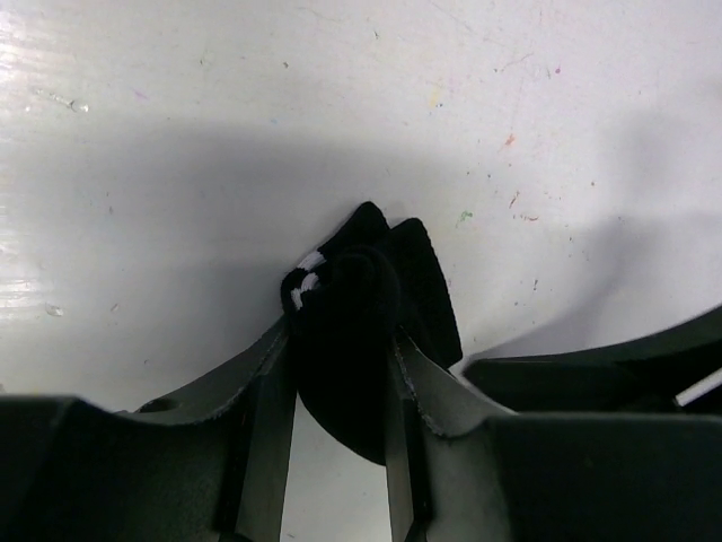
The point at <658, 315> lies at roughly 321 millimeters from the camera.
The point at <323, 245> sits 156 millimeters from the camera.
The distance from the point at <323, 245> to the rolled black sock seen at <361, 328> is 40 millimeters.
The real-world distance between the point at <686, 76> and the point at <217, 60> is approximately 273 millimeters.
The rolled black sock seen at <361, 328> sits 129 millimeters from the camera.
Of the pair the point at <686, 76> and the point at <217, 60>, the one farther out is the point at <686, 76>.
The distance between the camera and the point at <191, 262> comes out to 135 millimeters.
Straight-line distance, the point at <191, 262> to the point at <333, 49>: 82 millimeters.
